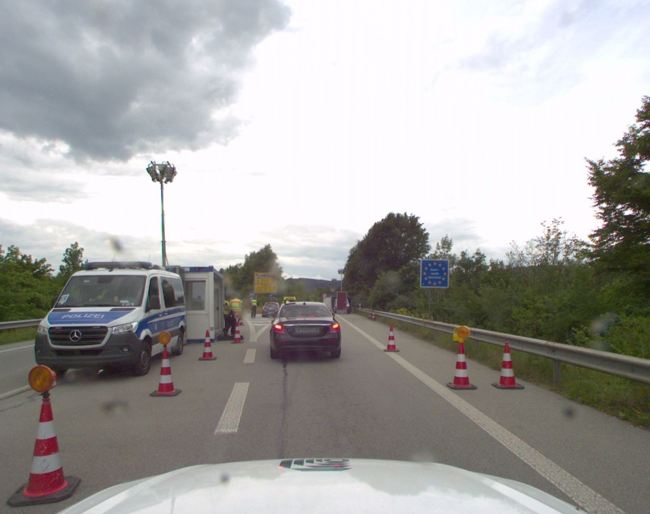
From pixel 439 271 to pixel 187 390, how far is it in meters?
18.2

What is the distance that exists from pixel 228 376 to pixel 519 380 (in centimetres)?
554

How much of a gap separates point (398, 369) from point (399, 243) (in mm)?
43820

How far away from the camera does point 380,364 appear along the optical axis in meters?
9.67

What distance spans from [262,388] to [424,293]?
2346cm

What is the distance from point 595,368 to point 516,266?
14113 millimetres

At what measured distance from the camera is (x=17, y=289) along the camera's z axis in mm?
26396

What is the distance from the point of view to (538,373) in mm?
8009

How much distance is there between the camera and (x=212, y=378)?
26.4ft

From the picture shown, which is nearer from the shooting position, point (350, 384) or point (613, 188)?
point (350, 384)

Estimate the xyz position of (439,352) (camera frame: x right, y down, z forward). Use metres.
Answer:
(3.26, 2.72, 12.10)

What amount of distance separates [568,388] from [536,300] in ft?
30.8

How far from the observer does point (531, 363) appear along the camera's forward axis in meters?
8.67

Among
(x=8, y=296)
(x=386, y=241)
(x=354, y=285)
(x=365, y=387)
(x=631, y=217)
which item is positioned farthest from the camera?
(x=354, y=285)

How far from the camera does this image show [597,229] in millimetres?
14553

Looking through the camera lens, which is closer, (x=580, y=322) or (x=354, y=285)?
(x=580, y=322)

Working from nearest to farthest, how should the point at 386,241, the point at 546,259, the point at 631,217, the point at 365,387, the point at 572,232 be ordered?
the point at 365,387 → the point at 631,217 → the point at 546,259 → the point at 572,232 → the point at 386,241

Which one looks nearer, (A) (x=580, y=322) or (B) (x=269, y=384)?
(B) (x=269, y=384)

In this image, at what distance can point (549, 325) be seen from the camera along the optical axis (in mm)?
12258

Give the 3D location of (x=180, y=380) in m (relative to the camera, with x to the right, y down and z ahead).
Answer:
(-2.63, 2.22, 7.44)

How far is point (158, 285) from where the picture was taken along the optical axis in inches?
392

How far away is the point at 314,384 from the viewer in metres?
7.53

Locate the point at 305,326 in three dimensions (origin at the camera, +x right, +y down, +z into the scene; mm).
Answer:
(-493, 1660, 10137)
